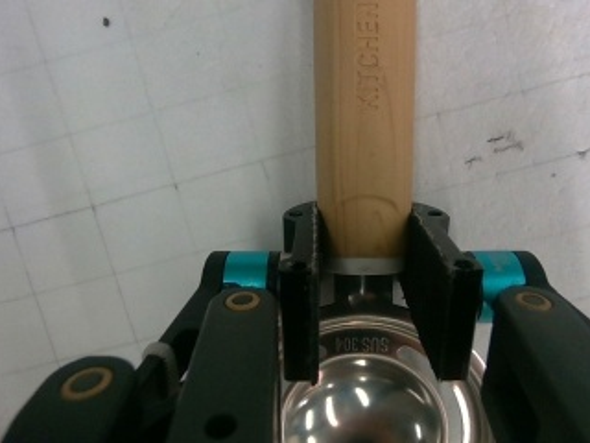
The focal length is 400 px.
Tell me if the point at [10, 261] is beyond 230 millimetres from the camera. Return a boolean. False
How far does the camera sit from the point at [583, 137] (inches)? 3.9
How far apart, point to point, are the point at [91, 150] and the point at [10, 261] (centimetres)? 3.9
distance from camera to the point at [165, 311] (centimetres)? 11.5
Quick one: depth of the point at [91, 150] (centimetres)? 11.1
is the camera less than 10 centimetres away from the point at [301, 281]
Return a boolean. True
